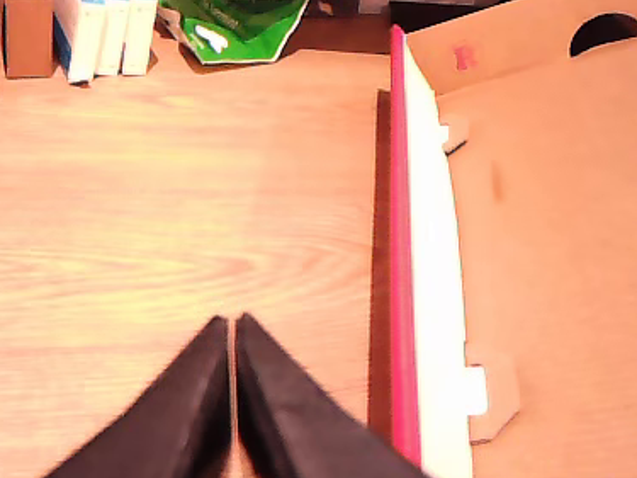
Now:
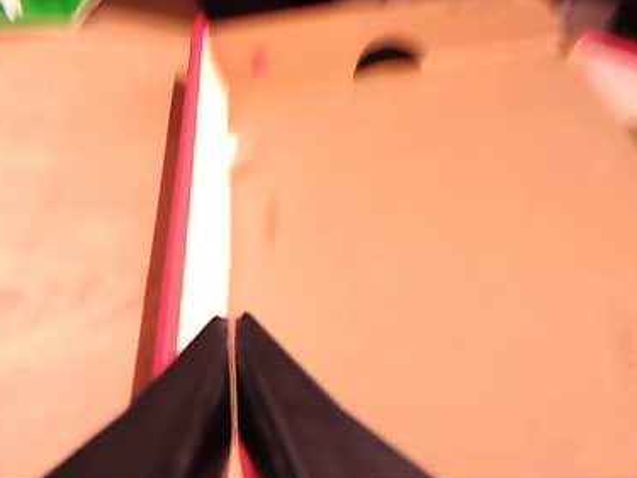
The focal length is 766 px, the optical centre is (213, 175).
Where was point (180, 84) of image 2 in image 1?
[384, 93]
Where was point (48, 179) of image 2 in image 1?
[266, 173]
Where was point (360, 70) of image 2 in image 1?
[577, 44]
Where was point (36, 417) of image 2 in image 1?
hidden
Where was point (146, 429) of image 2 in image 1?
on the gripper
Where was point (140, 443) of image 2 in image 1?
on the gripper
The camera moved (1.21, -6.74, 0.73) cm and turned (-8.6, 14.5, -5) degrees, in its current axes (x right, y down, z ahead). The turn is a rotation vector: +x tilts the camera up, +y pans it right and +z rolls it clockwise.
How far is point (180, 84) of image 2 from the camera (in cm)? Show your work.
Same point in image 1: (384, 93)
Lens distortion: small
Corrected for the turn = (384, 93) rotated by (8.6, -14.5, 5) degrees = (201, -16)
Parallax in y = -16 − 84 = -100 px
Pixels from centre = -16 − 175 = -191 px
Depth = (focal length × move down − pixels from centre × move ahead) ÷ parallax = (766 × (-6.74) − (-191) × 0.73) ÷ (-100) = (-5162.84 − (-139.43)) ÷ (-100) = -5023.41 ÷ (-100) = 50.2 cm
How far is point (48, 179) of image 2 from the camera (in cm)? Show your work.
Same point in image 1: (266, 173)
Lens distortion: small
Corrected for the turn = (266, 173) rotated by (8.6, -14.5, 5) degrees = (75, 52)
Parallax in y = 52 − 179 = -127 px
Pixels from centre = 52 − 175 = -123 px
Depth = (focal length × move down − pixels from centre × move ahead) ÷ parallax = (766 × (-6.74) − (-123) × 0.73) ÷ (-127) = (-5162.84 − (-89.79)) ÷ (-127) = -5073.05 ÷ (-127) = 39.9 cm
